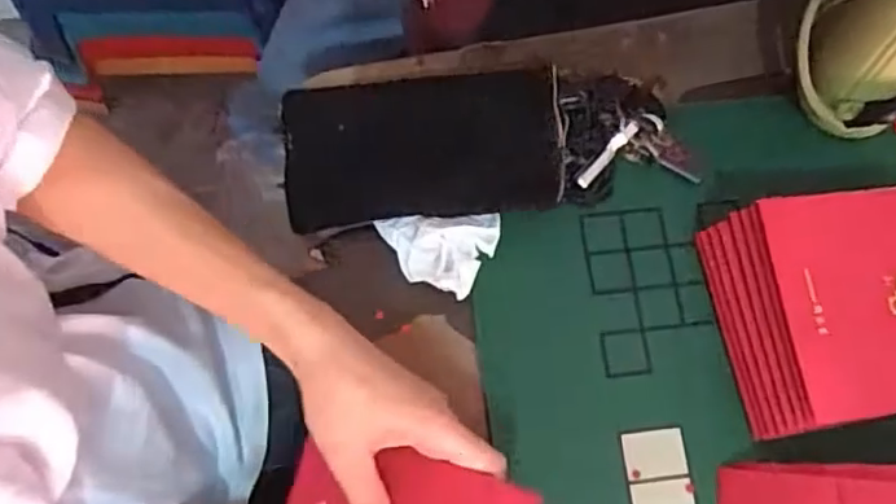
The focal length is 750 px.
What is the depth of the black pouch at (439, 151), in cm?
52.2
